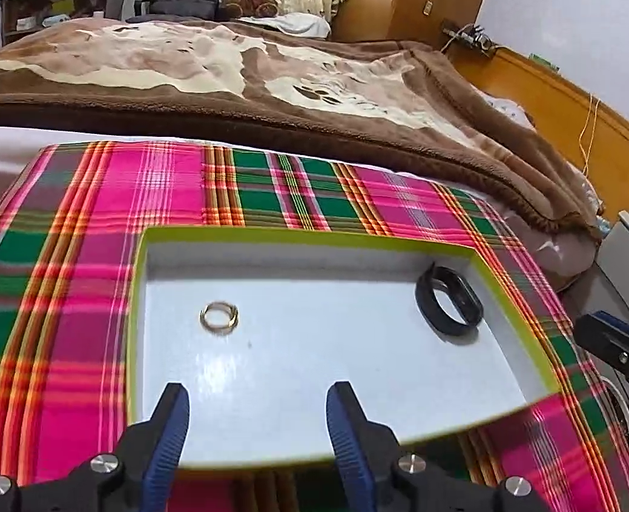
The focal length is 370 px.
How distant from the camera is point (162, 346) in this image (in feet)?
0.63

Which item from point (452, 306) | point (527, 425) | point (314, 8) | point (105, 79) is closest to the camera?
point (527, 425)

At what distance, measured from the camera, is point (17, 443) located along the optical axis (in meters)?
0.12

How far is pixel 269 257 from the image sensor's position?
0.26 m

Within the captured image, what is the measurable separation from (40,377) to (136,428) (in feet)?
0.40

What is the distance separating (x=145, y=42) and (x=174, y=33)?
0.856ft

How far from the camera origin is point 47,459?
0.12 meters

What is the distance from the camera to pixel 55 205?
0.819 feet

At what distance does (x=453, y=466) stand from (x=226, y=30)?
5.436 feet

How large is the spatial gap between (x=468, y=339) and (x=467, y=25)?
2.07m

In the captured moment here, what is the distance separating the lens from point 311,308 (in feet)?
0.81

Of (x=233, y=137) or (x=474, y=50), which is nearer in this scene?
(x=233, y=137)

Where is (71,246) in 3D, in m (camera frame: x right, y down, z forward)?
(-0.171, -0.011, 0.225)

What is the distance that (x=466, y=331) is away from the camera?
0.27m

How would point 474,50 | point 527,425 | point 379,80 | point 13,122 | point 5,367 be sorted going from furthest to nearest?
1. point 474,50
2. point 379,80
3. point 13,122
4. point 527,425
5. point 5,367

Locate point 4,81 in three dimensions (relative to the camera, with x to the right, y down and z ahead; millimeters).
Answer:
(-531, -342, 441)

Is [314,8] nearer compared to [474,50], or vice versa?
[474,50]

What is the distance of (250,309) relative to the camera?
23.0 centimetres

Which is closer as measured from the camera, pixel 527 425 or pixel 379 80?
pixel 527 425

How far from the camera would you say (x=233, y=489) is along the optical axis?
0.479ft

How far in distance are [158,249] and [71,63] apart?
0.71 meters

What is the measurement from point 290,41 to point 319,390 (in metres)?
1.66

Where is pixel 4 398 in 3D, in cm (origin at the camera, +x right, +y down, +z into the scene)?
(-15.7, 7.1, 13.1)
